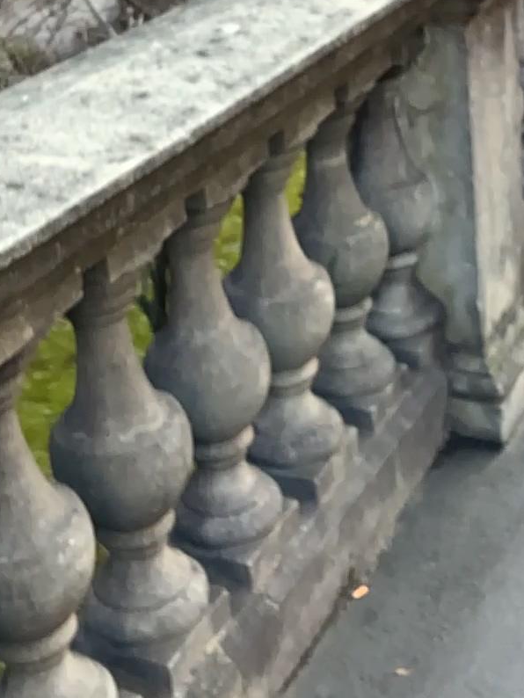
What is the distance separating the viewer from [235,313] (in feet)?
7.59

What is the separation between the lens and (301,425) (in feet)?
8.15

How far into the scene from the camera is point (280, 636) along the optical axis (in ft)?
7.69

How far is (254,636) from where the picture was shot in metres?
2.28

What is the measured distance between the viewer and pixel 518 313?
9.97ft

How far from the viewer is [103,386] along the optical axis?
1907 millimetres

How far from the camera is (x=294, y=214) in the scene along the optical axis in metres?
2.43

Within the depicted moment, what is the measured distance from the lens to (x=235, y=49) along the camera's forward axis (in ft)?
6.43
